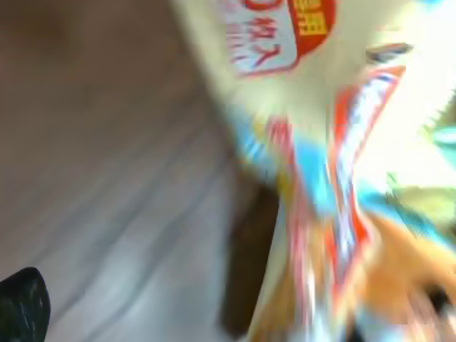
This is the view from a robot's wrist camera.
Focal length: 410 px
what is distance of the snack pack @ (332, 162) to the camera
Roughly is fine.

6 inches

Right or left: which way to slide the gripper toward the snack pack @ (332, 162)?

Right

